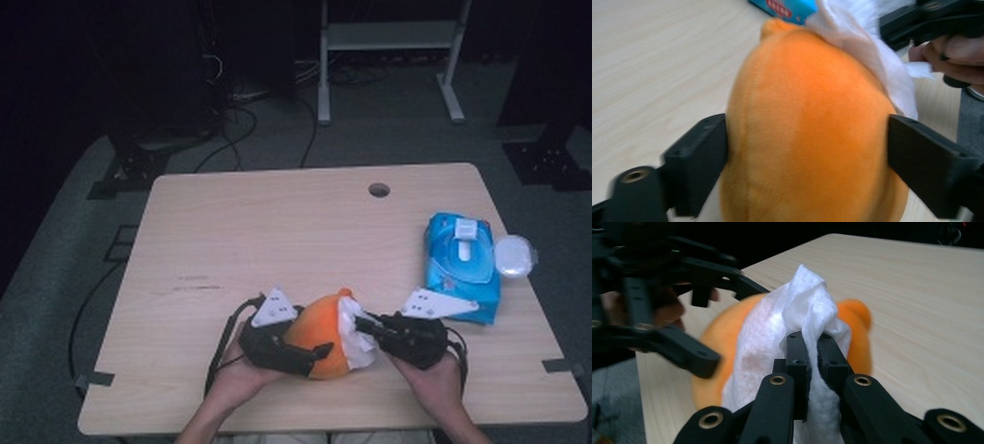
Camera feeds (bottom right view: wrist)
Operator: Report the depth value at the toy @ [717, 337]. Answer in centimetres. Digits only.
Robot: 12.4
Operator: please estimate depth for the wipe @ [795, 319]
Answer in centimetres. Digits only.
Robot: 9.9
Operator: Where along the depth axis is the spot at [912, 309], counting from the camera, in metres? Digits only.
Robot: 0.280
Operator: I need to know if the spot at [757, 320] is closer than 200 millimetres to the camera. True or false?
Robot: true
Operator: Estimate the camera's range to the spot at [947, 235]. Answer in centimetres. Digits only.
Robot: 135.1
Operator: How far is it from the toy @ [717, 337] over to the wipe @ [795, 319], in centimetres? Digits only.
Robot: 5.4
